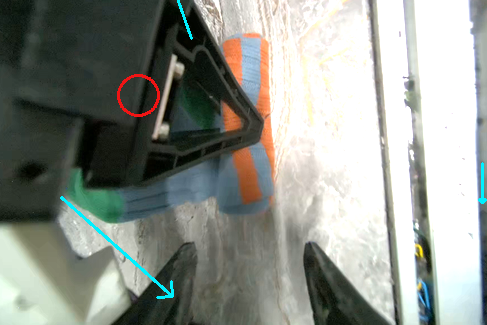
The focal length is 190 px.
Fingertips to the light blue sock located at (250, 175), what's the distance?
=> Approximately 4.1cm.
